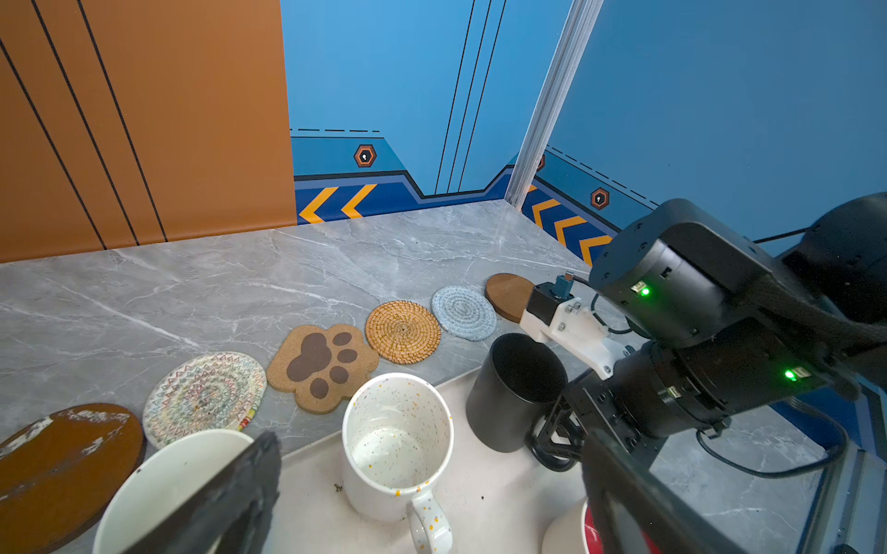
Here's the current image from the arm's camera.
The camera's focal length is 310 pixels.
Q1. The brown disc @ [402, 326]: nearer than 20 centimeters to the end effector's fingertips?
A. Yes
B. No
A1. B. No

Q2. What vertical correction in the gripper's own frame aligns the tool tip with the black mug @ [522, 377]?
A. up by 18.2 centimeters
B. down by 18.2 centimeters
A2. B. down by 18.2 centimeters

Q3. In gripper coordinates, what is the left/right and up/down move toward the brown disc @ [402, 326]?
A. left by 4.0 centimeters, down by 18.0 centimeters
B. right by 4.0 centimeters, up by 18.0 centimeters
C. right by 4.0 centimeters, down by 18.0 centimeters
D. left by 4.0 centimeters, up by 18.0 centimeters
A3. A. left by 4.0 centimeters, down by 18.0 centimeters

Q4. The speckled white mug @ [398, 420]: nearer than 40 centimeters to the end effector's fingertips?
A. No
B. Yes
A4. B. Yes

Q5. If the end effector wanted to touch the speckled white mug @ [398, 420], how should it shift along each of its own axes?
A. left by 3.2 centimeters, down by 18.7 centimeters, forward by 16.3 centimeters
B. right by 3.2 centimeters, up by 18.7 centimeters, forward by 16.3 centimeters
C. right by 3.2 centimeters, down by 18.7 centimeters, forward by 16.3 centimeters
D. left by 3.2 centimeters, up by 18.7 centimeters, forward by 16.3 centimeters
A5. A. left by 3.2 centimeters, down by 18.7 centimeters, forward by 16.3 centimeters

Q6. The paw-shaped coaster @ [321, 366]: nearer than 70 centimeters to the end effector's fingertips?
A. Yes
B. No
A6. A. Yes

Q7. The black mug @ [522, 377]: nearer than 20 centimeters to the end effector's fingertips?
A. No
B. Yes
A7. A. No

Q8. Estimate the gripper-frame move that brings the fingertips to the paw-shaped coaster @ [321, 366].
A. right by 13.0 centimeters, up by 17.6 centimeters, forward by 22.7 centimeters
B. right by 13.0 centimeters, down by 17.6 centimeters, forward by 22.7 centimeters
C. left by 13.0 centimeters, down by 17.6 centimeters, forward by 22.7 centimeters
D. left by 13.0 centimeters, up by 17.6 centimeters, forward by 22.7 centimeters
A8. C. left by 13.0 centimeters, down by 17.6 centimeters, forward by 22.7 centimeters

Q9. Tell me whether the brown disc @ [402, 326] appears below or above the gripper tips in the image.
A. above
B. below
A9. A. above

